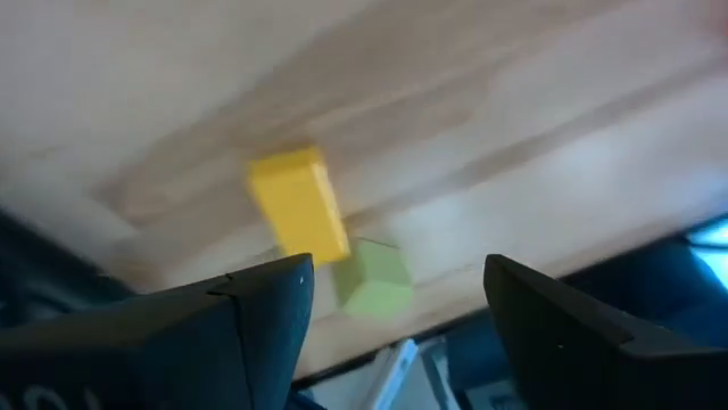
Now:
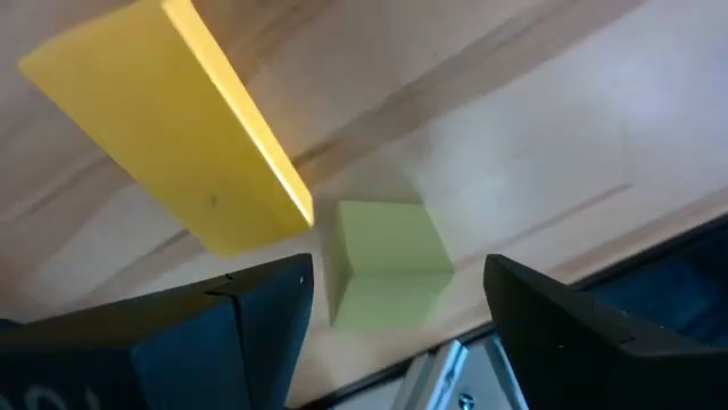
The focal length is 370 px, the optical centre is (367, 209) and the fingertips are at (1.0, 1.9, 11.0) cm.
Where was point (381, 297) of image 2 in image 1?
[379, 298]
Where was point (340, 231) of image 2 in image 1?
[358, 256]
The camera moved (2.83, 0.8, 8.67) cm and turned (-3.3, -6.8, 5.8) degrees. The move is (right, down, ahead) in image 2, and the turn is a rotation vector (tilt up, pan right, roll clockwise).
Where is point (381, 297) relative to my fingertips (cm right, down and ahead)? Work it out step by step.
In image 1: (379, 298)
Lens distortion: small
Without the rotation = (379, 298) rotated by (3.3, 6.8, -5.8) degrees = (431, 273)
Disparity in x = 431 - 381 = 50 px
Pixels from centre = 431 - 367 = 64 px
Depth = (focal length * move right - pixels from centre * move ahead) / disparity = (370 * 2.83 - 64 * 8.67) / 50 = (1047.1 - 554.88) / 50 = 492.22 / 50 = 9.8 cm
Right of the camera = (x - centre x) * depth / focal length = (381 - 367) * 9.8 / 370 = 0.4 cm
Down from the camera = (y - centre y) * depth / focal length = (297 - 209) * 9.8 / 370 = 2.3 cm
Offset = (right, down, depth) - fingertips = (0.4, 2.3, 9.8) - (1.0, 1.9, 11.0) = (-0.6, 0.4, -1.2) cm
Between the fingers? yes
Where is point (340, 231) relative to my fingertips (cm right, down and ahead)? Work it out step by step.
In image 1: (358, 256)
Lens distortion: small
Without the rotation = (358, 256) rotated by (3.3, 6.8, -5.8) degrees = (406, 233)
Disparity in x = 406 - 340 = 66 px
Pixels from centre = 406 - 367 = 39 px
Depth = (focal length * move right - pixels from centre * move ahead) / disparity = (370 * 2.83 - 39 * 8.67) / 66 = (1047.1 - 338.13) / 66 = 708.97 / 66 = 10.7 cm
Right of the camera = (x - centre x) * depth / focal length = (340 - 367) * 10.7 / 370 = -0.8 cm
Down from the camera = (y - centre y) * depth / focal length = (231 - 209) * 10.7 / 370 = 0.6 cm
Offset = (right, down, depth) - fingertips = (-0.8, 0.6, 10.7) - (1.0, 1.9, 11.0) = (-1.8, -1.3, -0.3) cm
Between the fingers? maybe
